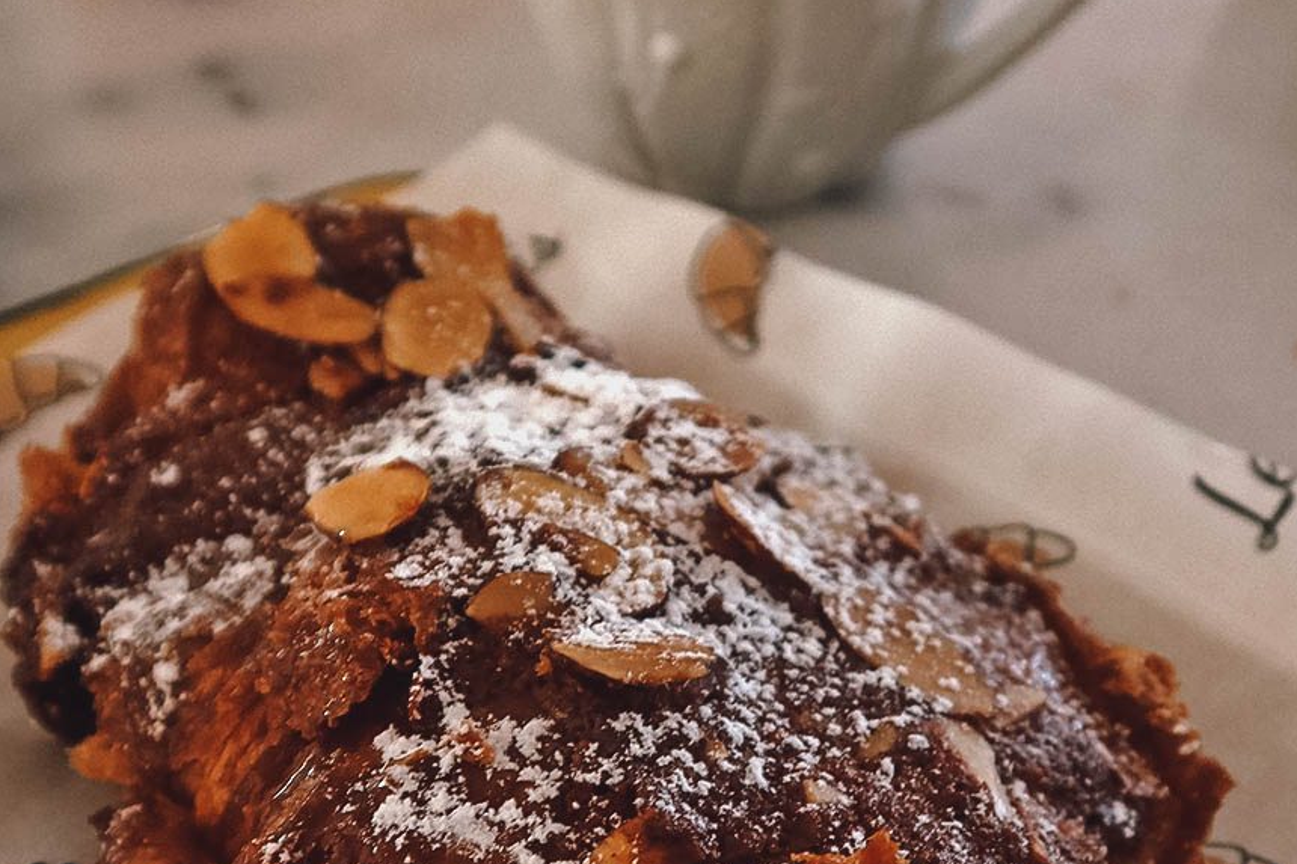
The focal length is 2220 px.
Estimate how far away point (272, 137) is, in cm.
35.1
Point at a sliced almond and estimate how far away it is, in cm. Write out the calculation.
Pixel: (910, 649)
Opposite edges: (831, 591), (994, 713)
Apparent span = √((994 − 831)² + (713 − 591)²) = 204 px
Physical span ≈ 2.0 cm
Distance = focal length × physical span ÷ apparent span = 2220 × 2.0 ÷ 204 = 21.8 cm
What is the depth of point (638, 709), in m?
0.20
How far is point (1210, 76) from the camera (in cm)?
38.2
